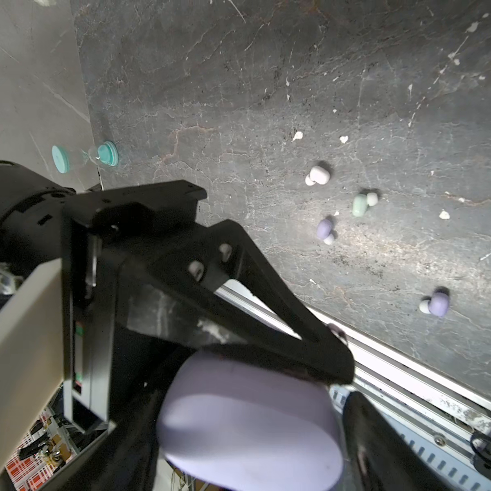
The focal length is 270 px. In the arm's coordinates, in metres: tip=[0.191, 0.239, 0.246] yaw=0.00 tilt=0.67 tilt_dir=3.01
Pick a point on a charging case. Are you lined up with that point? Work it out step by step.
Charging case: at (248, 416)
Where the gripper would land if lowered straight down: (252, 403)
Gap right in the image ≈ 0.006 m
Gap up in the image ≈ 0.010 m (as if seen from straight overhead; perspective puts the point's pixel below the landing spot)
Image right, in the arm's axes = (cos(yaw), sin(yaw)) = (cos(0.00), sin(0.00)) = (1.000, 0.000)
Image up, in the arm's axes = (-sin(yaw), cos(yaw)) = (0.000, 1.000)
Move = gap right · image right + gap up · image up = 0.006 · (1.000, 0.000) + 0.010 · (0.000, 1.000) = (0.006, 0.010) m
New position = tip + move = (0.191, 0.239) + (0.006, 0.010) = (0.197, 0.249) m
Length of the move = √(0.006² + 0.010²) = 0.012 m
Lined up (within 0.02 m)? 0.012 < 0.02, so yes
